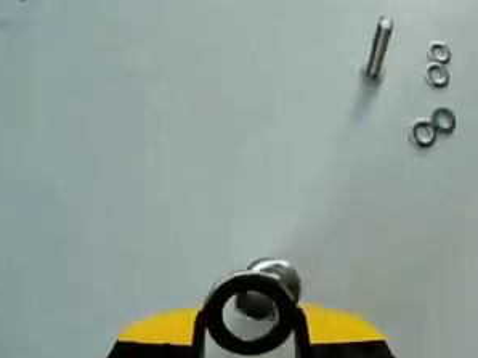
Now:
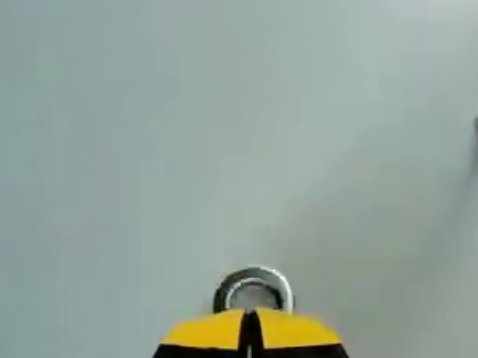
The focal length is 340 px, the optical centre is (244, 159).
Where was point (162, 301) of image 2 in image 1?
[142, 226]
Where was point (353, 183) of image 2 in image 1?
[267, 128]
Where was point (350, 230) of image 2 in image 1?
[267, 161]
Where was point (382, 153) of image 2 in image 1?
[288, 105]
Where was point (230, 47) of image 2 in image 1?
[180, 48]
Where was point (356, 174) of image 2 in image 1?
[269, 121]
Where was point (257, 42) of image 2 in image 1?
[199, 42]
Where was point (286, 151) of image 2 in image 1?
[219, 113]
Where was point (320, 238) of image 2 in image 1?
[245, 169]
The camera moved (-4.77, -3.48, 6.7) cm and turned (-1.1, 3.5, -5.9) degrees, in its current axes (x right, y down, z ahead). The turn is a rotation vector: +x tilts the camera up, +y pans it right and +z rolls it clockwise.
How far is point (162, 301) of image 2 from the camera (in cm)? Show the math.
Match in image 1: (142, 226)
Lens distortion: too large to triangulate
Estimated depth ≈ 15.1 cm
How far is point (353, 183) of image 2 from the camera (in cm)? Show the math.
Match in image 1: (267, 128)
Lens distortion: small
With the camera's turn undone = (267, 128) rotated by (1.1, -3.5, 5.9) degrees = (250, 123)
Shift in x = 250 - 353 = -103 px
Pixels from centre = 250 - 244 = 6 px
Depth = (focal length × move right - pixels from centre × move ahead) / shift = (340 × (-4.77) - 6 × 6.7) / (-103) = (-1621.8 - 40.2) / (-103) = -1662 / (-103) = 16.1 cm
